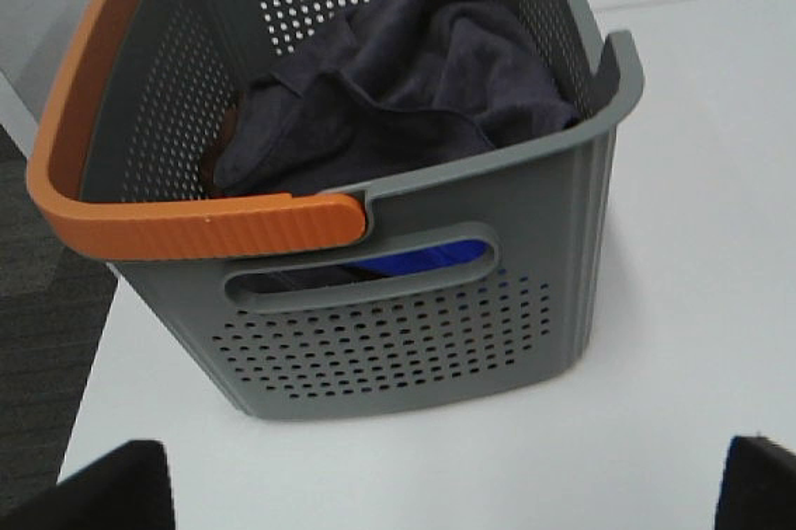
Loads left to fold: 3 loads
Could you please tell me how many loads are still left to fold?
3 loads
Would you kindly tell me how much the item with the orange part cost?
I can't tell its price from the photo.
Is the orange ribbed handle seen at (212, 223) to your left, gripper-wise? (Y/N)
Y
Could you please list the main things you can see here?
I can see a grey plastic basket with an orange handle, dark fabric and something blue inside it, a white surface beneath it, and dark gripper tips at the bottom edge.
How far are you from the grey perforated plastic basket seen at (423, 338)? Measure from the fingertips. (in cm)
23.6
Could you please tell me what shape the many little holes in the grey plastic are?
Small and rounded
